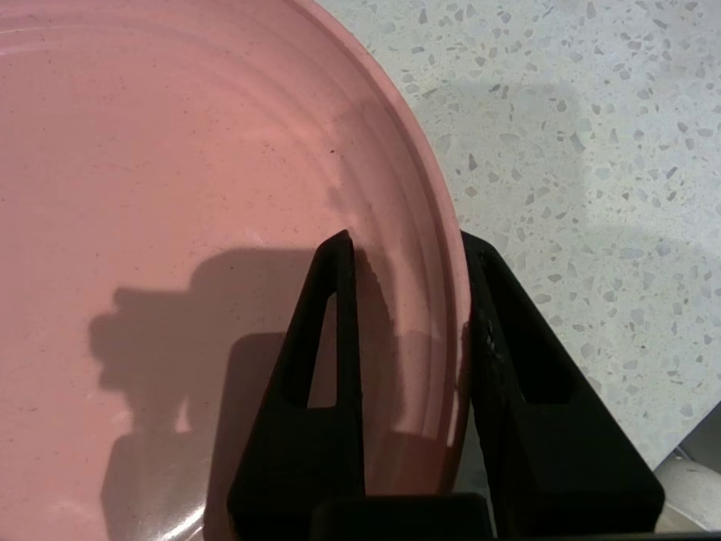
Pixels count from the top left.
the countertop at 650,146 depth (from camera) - 0.14m.
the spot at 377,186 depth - 0.12m.
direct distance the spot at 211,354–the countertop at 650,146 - 0.13m.
